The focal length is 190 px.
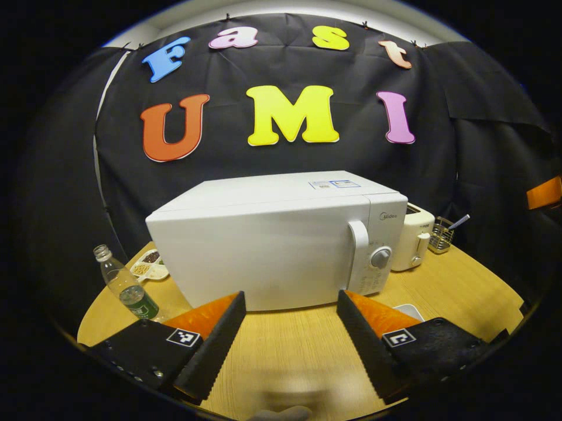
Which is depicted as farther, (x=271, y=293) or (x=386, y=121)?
(x=386, y=121)

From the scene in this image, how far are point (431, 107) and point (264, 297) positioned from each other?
1081 millimetres

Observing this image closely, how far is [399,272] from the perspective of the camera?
38.4 cm

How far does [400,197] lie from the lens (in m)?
0.238

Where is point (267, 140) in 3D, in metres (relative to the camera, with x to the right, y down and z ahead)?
(-0.054, -0.291, 0.643)

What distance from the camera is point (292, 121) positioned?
628 mm

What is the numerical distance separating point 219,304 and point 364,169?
28.86 inches

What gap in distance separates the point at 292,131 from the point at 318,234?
1.777ft

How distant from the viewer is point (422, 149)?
62.4cm

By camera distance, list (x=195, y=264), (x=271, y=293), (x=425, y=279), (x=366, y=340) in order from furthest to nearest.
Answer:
(x=425, y=279) > (x=271, y=293) > (x=195, y=264) > (x=366, y=340)

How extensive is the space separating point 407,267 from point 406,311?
0.175 meters

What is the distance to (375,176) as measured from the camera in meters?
0.689

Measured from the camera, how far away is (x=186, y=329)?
0.078m

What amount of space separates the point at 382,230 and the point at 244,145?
1.861ft

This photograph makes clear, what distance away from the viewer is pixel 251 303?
301 millimetres

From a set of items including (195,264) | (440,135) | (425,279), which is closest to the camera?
(195,264)

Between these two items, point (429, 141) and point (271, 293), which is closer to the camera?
point (271, 293)

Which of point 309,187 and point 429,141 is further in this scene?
point 429,141

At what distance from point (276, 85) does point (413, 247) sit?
76.8 centimetres

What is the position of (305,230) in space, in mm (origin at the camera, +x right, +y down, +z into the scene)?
(32, 29, 241)

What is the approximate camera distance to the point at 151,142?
559 mm

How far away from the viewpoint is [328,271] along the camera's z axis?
276mm

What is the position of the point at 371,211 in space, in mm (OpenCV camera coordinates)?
(126, 2, 239)
